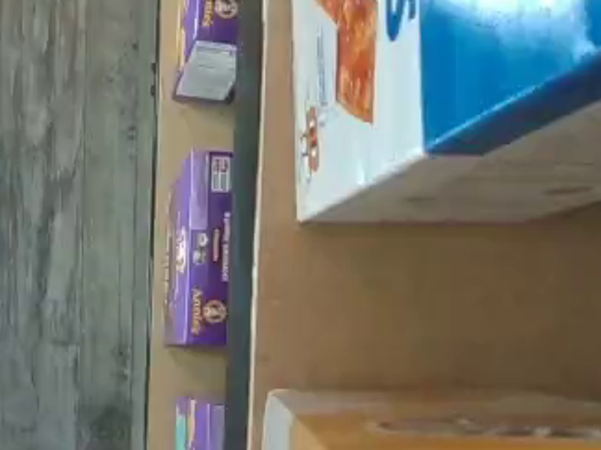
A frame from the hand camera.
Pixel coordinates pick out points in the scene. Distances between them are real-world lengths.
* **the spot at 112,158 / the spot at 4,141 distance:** 0.096 m
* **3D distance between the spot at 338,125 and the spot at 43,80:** 0.815 m
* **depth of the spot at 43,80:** 1.048 m
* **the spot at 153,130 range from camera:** 1.060 m
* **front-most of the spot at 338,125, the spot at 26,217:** The spot at 338,125
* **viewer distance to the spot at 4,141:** 1.035 m
